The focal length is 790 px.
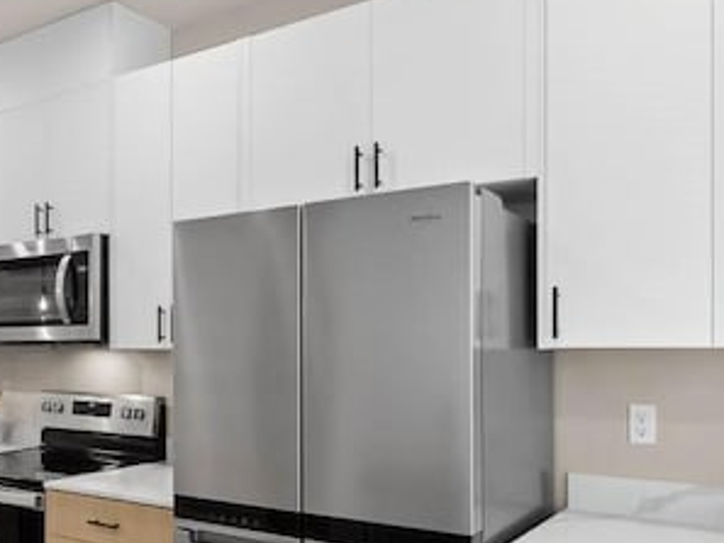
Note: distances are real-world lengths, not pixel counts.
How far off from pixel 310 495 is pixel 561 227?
960 mm

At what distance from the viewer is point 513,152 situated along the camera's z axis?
2219 mm

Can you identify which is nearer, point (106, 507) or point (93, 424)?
point (106, 507)

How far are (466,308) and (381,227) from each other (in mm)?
299

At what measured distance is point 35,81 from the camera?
10.9 ft

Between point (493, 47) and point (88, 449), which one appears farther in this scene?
point (88, 449)

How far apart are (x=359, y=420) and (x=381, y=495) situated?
193mm

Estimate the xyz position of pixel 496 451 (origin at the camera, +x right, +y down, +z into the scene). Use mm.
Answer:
(324, 448, 1968)

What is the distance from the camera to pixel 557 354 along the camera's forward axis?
2460 millimetres

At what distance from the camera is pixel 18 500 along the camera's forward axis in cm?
272

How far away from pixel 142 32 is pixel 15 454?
191 cm

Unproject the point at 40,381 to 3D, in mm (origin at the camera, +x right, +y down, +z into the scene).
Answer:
(-1587, 540, 3713)

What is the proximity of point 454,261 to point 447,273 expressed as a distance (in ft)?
0.11

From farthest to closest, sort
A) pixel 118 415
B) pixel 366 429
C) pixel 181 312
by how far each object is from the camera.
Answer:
pixel 118 415
pixel 181 312
pixel 366 429

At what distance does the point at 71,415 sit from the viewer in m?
3.41

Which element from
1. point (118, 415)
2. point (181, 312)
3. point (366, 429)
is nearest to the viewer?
point (366, 429)

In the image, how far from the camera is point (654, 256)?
2039 mm

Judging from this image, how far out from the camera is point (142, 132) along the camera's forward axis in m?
2.96

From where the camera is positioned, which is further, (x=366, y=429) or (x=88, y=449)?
(x=88, y=449)

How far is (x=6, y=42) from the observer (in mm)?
3442

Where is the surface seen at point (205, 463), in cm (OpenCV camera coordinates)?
(-45, 56, 221)

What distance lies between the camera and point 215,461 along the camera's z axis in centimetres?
220

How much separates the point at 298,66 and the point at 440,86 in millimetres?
510
